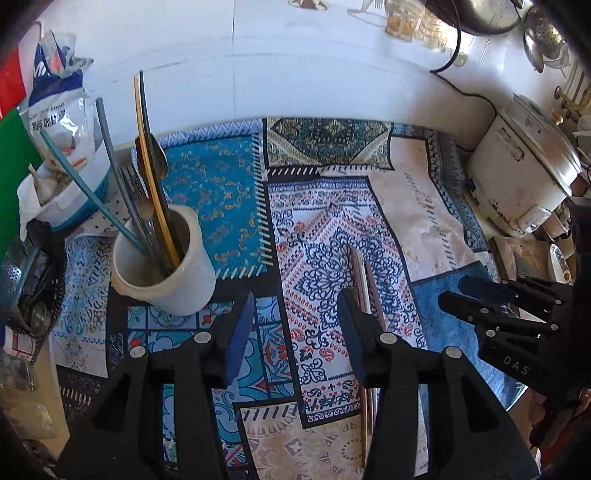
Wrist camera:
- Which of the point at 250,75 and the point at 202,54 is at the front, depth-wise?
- The point at 202,54
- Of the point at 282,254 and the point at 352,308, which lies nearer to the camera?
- The point at 352,308
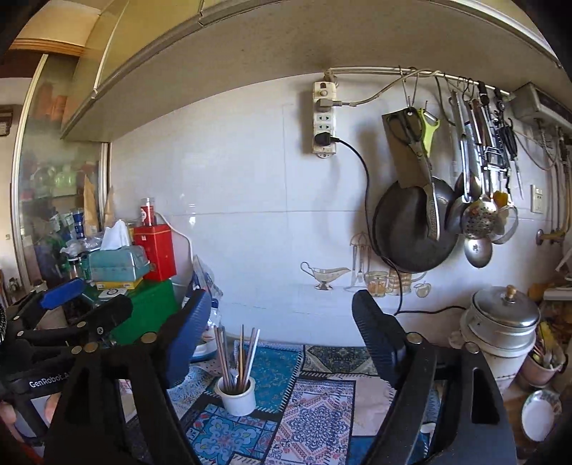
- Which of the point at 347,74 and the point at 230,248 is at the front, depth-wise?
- The point at 347,74
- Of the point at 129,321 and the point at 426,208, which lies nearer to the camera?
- The point at 426,208
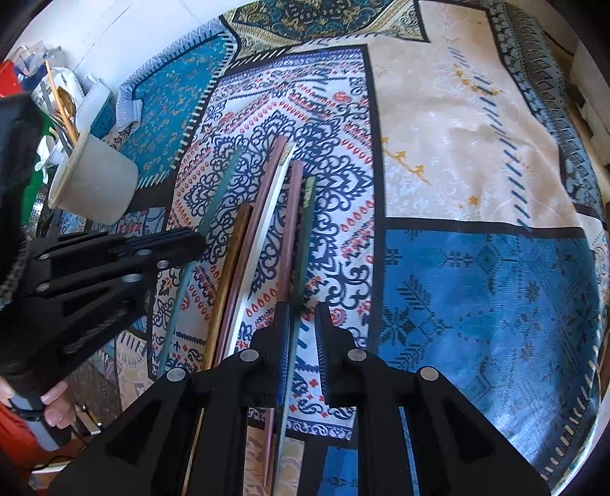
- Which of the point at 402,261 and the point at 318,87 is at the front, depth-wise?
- The point at 402,261
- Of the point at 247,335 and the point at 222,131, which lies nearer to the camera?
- The point at 247,335
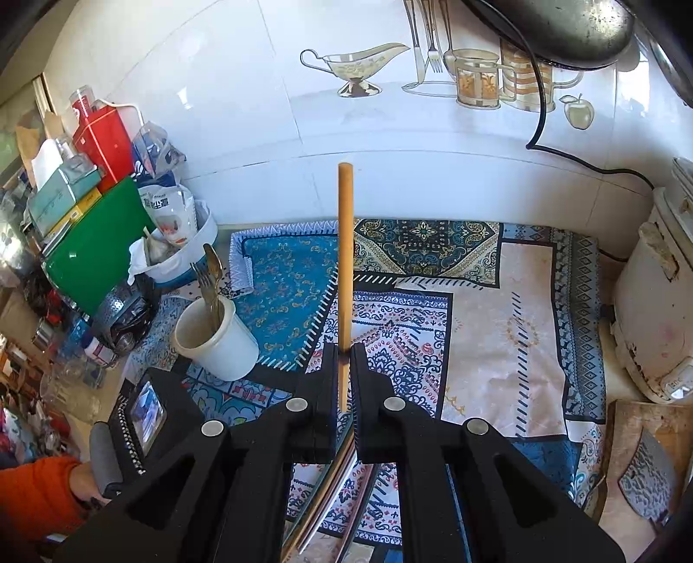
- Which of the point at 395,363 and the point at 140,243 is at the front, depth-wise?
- The point at 395,363
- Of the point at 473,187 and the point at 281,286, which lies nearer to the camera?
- The point at 473,187
